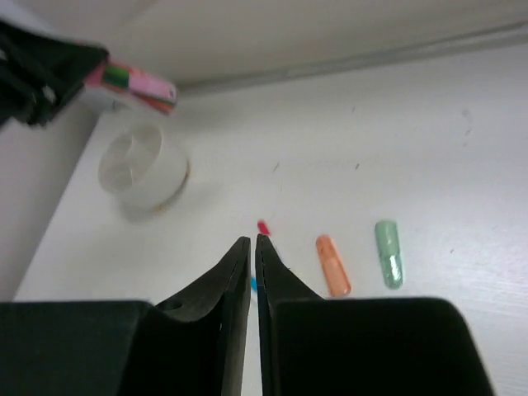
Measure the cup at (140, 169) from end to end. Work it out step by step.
True size ~ 12.9 cm
Edges: (117, 194), (170, 139)
Size in the image = sqrt((170 - 117)**2 + (194 - 139)**2) = 76 px
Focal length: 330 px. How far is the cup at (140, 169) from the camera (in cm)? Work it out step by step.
Distance = focal length * true size / size in the image = 330 * 12.9 / 76 = 56.0 cm
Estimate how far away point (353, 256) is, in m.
0.438
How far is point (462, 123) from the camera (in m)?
0.458
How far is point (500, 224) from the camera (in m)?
0.385
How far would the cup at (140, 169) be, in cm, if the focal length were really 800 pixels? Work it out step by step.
Distance = focal length * true size / size in the image = 800 * 12.9 / 76 = 135.8 cm
